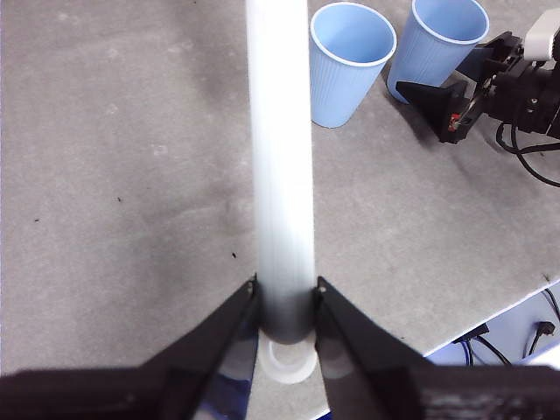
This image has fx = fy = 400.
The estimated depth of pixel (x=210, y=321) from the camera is 0.10 m.
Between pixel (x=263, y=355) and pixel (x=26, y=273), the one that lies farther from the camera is pixel (x=26, y=273).
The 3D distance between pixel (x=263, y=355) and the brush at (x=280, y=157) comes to 0.06 m.
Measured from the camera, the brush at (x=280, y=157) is 0.11 m away.
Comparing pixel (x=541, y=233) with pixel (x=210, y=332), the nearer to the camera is pixel (x=210, y=332).
